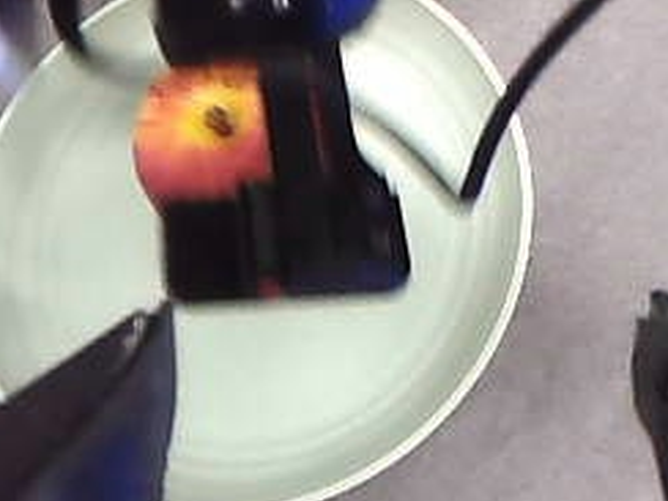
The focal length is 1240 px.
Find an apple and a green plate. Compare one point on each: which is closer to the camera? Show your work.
Apple: at (203, 113), depth: about 29.6 cm
Green plate: at (307, 398), depth: about 41.7 cm
Compare the depths: 29.6 < 41.7
Closer to the camera: apple
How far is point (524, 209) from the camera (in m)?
0.417
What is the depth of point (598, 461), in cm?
39.7
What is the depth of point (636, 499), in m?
0.391
